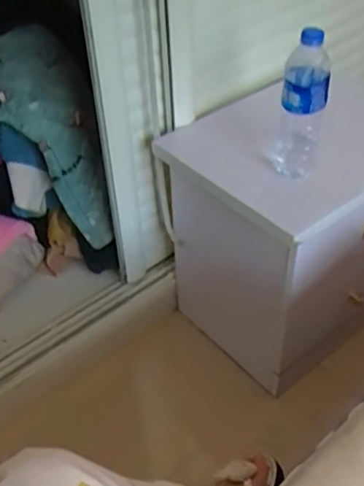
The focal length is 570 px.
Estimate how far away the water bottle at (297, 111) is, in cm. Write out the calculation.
Edge pixels: (315, 26), (290, 177)
Physical span ≈ 22.7 cm
Apparent span = √((315 - 290)² + (177 - 26)²) = 153 px
Distance from the camera = focal length · physical span / apparent span = 570 · 22.7 / 153 = 84.6 cm
